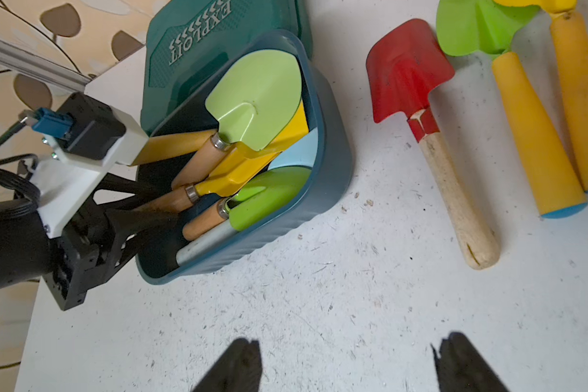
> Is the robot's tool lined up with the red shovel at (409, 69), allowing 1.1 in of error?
No.
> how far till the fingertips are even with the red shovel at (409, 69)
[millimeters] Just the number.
198
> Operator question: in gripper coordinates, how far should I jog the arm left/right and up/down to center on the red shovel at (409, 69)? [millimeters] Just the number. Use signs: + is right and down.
51, -42
